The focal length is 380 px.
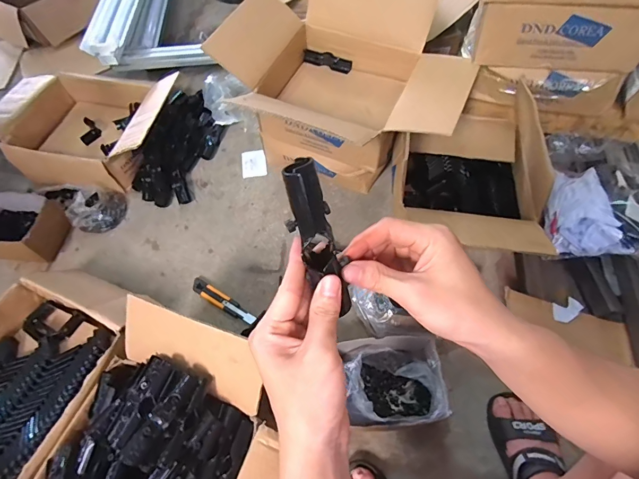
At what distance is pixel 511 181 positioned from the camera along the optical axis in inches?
35.85

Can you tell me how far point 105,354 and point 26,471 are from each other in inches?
7.74

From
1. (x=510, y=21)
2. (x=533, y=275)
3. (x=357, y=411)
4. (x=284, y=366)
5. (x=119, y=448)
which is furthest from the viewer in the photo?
(x=533, y=275)

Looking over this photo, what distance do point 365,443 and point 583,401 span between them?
0.499 m

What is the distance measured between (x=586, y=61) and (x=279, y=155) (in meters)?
0.686

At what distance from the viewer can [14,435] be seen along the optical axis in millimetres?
680

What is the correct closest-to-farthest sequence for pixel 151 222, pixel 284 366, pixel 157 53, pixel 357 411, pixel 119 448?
pixel 284 366 < pixel 119 448 < pixel 357 411 < pixel 151 222 < pixel 157 53

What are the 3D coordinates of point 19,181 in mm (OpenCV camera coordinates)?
(-853, -165, 1075)

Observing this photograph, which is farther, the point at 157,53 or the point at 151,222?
the point at 157,53

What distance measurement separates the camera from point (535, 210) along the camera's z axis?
2.567ft

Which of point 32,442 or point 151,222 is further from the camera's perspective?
point 151,222

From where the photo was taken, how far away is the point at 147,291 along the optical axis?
2.939 feet

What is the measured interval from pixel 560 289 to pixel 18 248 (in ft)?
4.081

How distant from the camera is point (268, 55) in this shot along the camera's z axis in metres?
0.878

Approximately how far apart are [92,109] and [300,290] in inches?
43.06

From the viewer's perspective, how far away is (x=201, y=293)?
2.853 ft

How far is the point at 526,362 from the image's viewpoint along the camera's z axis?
28.9cm

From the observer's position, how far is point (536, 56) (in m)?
0.773

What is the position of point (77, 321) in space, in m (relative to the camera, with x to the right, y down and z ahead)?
(-0.521, 0.177, 0.815)

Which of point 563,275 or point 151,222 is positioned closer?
point 563,275

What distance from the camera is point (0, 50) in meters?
1.376

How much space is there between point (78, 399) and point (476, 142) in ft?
3.357

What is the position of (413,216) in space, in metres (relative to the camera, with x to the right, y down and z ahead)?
(0.191, -0.046, 0.765)
